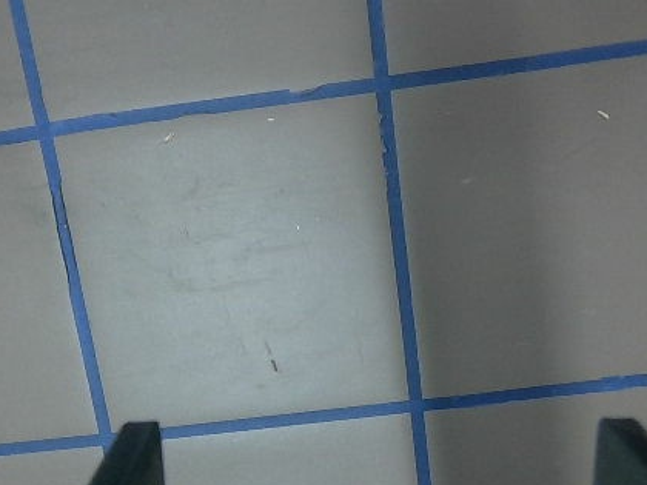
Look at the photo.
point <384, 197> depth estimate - 20.1 inches.
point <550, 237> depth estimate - 20.1 inches.
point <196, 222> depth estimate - 20.4 inches.
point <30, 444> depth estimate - 22.0 inches.
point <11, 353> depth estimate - 21.4 inches.
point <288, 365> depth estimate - 21.2 inches.
